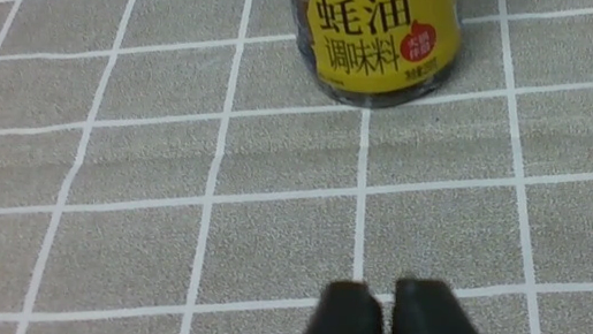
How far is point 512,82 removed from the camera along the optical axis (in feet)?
1.118

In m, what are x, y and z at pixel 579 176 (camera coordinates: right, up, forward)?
(0.085, -0.003, 0.307)

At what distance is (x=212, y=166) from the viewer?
338 millimetres

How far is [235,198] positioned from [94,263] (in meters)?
0.046

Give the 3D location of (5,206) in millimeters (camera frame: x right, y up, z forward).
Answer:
(-93, -12, 341)

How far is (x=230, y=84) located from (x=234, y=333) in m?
0.105

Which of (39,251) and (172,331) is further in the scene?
(39,251)

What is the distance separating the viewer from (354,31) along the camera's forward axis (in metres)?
0.319

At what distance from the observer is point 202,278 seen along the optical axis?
0.306m

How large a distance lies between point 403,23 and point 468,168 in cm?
4.9

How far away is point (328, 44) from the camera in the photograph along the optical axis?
1.075 feet

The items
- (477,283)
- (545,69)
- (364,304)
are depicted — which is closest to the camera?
(364,304)

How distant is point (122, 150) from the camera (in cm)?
35.1

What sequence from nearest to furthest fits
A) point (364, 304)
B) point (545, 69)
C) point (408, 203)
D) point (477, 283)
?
point (364, 304), point (477, 283), point (408, 203), point (545, 69)

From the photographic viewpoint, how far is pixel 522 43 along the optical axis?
352 millimetres

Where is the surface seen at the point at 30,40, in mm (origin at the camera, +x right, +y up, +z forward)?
(-101, 48, 402)

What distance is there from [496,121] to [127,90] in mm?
131

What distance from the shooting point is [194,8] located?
39.9cm

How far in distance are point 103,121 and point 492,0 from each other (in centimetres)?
14.5

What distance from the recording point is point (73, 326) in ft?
0.994

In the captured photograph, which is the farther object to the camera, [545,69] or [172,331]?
[545,69]

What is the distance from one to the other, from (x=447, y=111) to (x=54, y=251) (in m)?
0.131
